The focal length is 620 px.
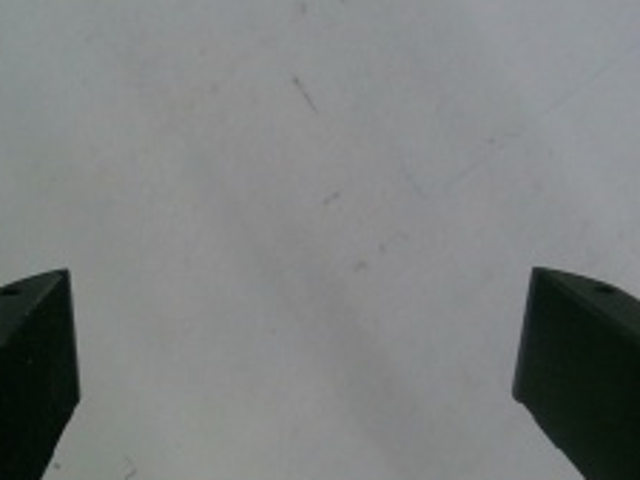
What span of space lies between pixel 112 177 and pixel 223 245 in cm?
4.8

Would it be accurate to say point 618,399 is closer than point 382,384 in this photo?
Yes

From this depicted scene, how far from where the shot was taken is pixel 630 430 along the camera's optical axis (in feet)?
0.27

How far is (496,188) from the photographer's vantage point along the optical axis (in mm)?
232

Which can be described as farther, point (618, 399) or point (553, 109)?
point (553, 109)

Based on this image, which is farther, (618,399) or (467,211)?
(467,211)

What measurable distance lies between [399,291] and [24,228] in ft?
0.46

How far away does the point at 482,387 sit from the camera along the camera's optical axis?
0.23 m

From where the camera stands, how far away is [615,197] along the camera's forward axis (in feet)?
0.77

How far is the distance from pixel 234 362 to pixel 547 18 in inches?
6.55

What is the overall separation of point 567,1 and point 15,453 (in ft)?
0.77

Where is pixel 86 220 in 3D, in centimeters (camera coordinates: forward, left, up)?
(21.9, 8.6, 0.7)

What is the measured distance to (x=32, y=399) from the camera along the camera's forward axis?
0.08 m

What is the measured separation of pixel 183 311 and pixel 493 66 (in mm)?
142

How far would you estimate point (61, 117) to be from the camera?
220mm

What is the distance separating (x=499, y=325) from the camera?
0.756 ft

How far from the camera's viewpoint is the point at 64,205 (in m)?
0.22

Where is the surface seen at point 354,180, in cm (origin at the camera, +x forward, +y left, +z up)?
(22.8, -1.1, 2.1)

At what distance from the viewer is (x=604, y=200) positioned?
23.5 cm

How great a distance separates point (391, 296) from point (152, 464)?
107mm

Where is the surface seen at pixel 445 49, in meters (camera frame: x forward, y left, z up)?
(0.232, -0.044, 0.068)
